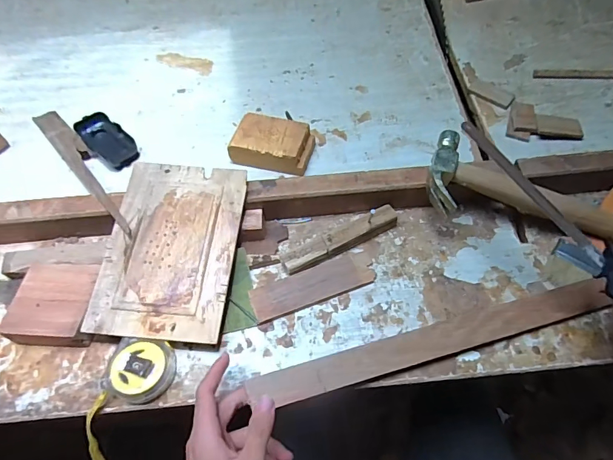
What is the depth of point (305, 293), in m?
0.503
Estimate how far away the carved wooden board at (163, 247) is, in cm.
49.2
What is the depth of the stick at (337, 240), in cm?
53.4
